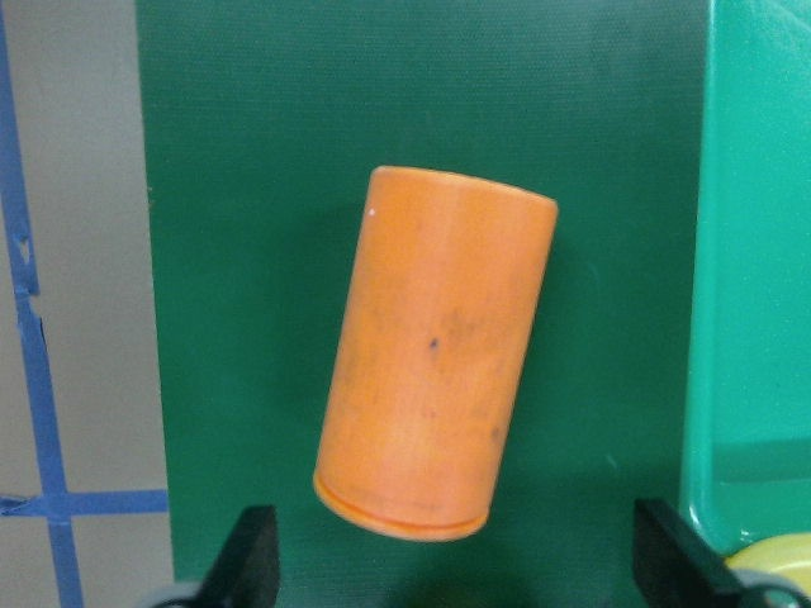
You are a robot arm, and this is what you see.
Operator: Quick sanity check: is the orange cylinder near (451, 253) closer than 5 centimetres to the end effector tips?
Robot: No
